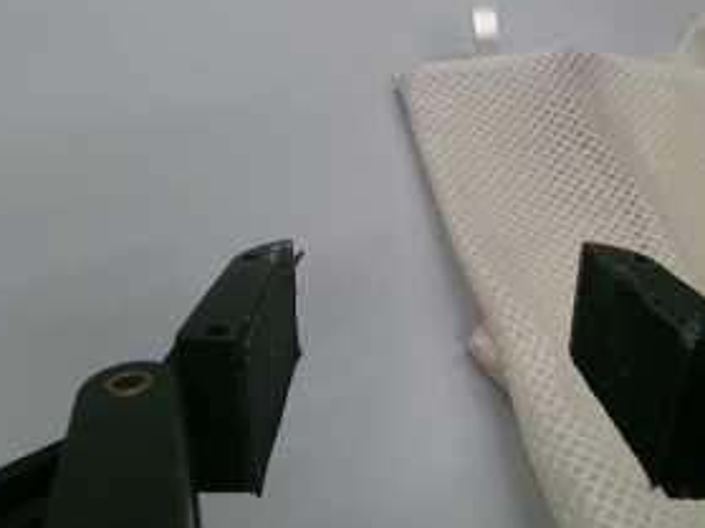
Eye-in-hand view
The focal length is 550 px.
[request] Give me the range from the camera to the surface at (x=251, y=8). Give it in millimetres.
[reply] 244 millimetres or so.
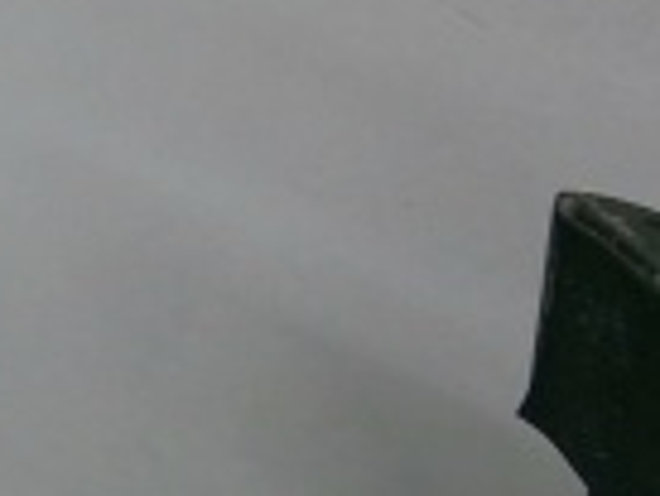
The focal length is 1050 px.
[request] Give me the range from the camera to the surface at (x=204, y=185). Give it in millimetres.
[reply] 153 millimetres or so.
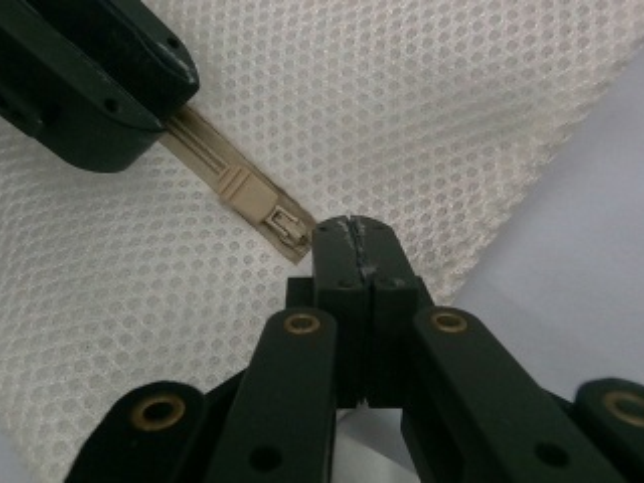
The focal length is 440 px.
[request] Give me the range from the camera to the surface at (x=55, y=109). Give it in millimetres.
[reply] 86 millimetres or so.
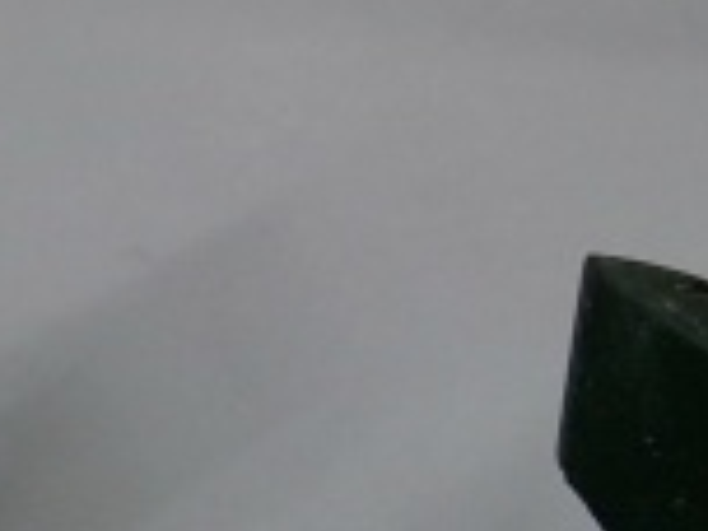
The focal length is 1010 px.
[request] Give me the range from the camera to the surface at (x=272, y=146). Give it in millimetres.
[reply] 167 millimetres or so.
